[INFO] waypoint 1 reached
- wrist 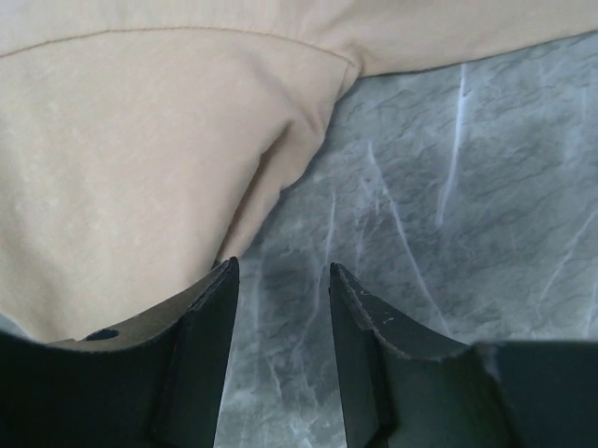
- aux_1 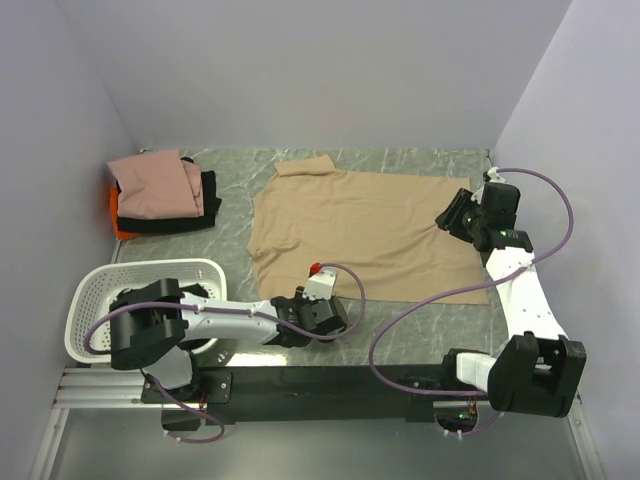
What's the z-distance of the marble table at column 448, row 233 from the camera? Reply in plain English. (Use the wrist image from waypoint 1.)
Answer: Measured from the camera, the marble table at column 448, row 233 is 16.6cm away.
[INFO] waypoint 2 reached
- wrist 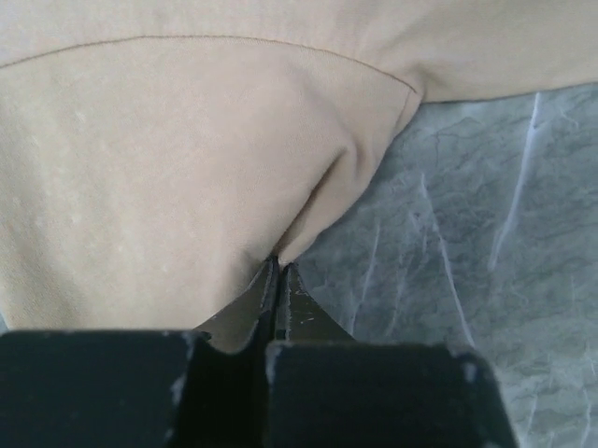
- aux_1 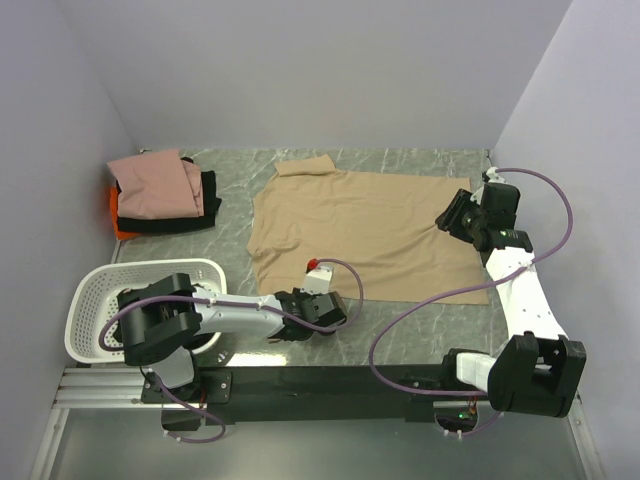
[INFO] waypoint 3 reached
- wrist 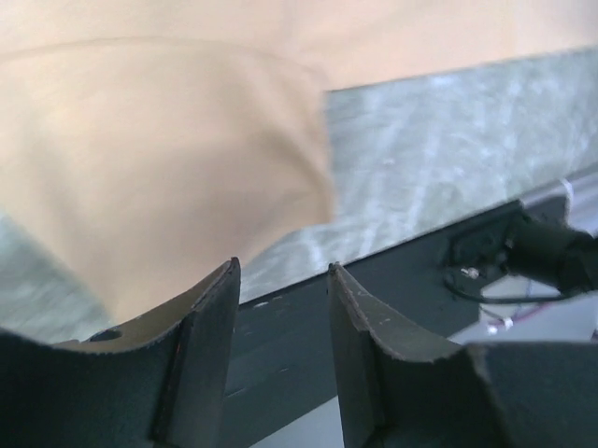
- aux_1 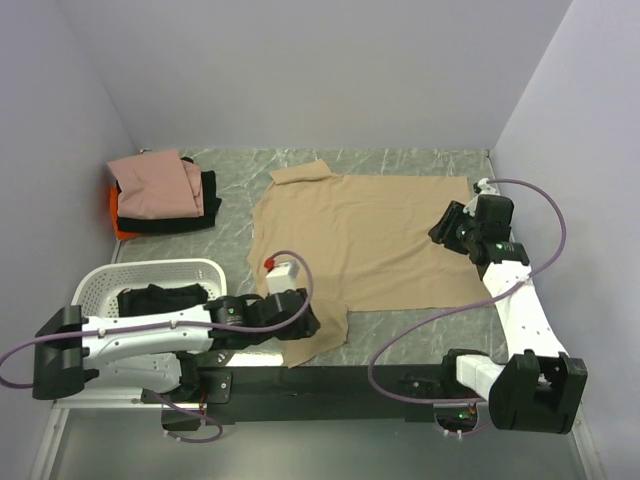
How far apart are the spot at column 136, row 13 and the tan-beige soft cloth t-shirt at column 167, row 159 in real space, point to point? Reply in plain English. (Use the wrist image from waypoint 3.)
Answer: The tan-beige soft cloth t-shirt at column 167, row 159 lies at a distance from the spot at column 136, row 13 of about 7.5cm.
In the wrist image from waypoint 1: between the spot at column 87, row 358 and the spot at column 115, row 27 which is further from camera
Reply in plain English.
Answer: For the spot at column 87, row 358 versus the spot at column 115, row 27, the deeper object is the spot at column 115, row 27.
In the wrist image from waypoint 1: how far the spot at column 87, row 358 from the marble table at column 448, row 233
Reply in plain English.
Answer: From the spot at column 87, row 358 to the marble table at column 448, row 233 it is 15.5cm.
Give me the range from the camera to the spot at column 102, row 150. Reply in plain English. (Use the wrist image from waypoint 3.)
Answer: The camera sees the spot at column 102, row 150 at a depth of 19.4cm.
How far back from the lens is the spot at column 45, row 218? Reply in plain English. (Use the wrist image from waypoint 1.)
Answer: The spot at column 45, row 218 appears at a camera distance of 16.8cm.
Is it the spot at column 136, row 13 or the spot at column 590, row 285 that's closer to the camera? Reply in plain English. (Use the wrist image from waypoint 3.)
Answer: Of the spot at column 136, row 13 and the spot at column 590, row 285, the shallower in depth is the spot at column 136, row 13.
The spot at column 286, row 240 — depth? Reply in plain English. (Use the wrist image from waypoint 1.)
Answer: In camera coordinates, the spot at column 286, row 240 has a depth of 16.8cm.
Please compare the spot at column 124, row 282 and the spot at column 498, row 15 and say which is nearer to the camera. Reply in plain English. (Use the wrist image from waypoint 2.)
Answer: Of the two, the spot at column 124, row 282 and the spot at column 498, row 15, the one nearest the camera is the spot at column 498, row 15.
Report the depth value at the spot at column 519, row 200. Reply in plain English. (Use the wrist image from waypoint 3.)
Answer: The image puts the spot at column 519, row 200 at a depth of 39.7cm.
